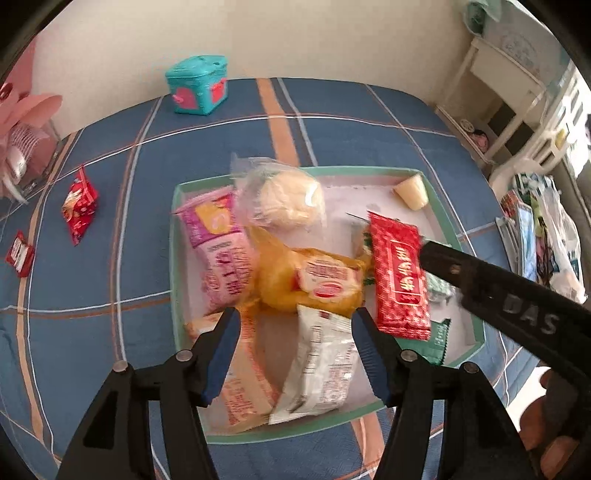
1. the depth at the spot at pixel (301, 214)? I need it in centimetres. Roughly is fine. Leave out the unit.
18
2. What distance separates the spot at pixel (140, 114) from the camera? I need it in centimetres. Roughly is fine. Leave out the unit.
28
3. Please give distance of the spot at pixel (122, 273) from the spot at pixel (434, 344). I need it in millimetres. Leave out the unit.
312
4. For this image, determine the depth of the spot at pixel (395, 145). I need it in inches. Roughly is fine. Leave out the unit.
12
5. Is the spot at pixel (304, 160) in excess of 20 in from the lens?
no
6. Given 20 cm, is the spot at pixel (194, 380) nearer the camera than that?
yes
